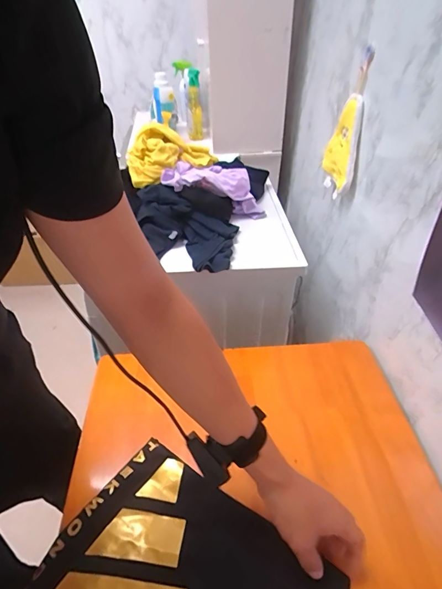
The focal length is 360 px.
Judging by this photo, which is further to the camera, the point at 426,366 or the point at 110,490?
the point at 426,366

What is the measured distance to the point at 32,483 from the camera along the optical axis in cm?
66.0

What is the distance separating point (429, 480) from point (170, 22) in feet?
5.894

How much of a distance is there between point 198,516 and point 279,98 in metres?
1.132

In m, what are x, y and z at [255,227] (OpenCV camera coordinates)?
(0.098, -0.190, 1.029)

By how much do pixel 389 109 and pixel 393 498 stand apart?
66.6 centimetres

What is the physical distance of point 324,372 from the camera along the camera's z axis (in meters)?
0.726

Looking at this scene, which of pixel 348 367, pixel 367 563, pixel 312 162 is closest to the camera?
pixel 367 563

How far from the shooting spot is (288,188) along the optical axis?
132.2 cm

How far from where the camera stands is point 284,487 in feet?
1.396

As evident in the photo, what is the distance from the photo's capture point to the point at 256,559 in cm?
48.7

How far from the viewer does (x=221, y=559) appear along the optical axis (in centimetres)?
48.9

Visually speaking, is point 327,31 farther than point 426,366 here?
Yes

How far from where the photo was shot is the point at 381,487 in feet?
1.870

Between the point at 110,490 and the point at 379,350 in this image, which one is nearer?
the point at 110,490

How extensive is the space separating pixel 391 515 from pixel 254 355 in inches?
13.86

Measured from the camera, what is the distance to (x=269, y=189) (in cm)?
115.6

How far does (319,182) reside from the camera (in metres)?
1.080

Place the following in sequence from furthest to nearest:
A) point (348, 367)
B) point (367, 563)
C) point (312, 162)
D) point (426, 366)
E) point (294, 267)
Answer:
point (312, 162)
point (294, 267)
point (348, 367)
point (426, 366)
point (367, 563)

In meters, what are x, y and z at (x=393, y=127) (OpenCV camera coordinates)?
(0.320, -0.310, 0.669)

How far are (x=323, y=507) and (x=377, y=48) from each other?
786 millimetres

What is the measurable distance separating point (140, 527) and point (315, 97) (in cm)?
110.5

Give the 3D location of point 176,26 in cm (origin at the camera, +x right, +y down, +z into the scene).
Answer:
(-18.5, -111.8, 150.5)
